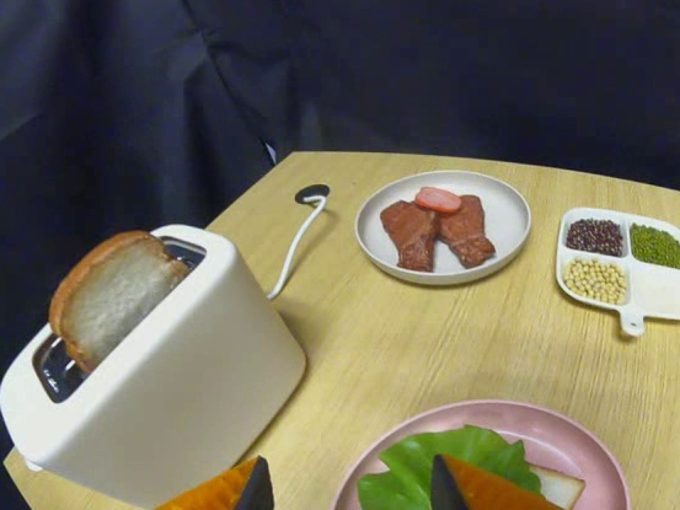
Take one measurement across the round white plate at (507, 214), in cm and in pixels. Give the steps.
Real size ≈ 21.5 cm
Opposite edges: (355, 227), (529, 227)
Size in the image = 529 − 355 = 174 px
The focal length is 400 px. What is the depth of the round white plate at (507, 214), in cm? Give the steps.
Distance from the camera = focal length × real size / size in the image = 400 × 21.5 / 174 = 49.4 cm
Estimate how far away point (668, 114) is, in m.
0.409
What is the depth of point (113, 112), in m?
0.745
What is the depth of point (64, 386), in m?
0.206
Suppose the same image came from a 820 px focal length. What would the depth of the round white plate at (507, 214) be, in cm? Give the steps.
Distance from the camera = focal length × real size / size in the image = 820 × 21.5 / 174 = 101.3 cm
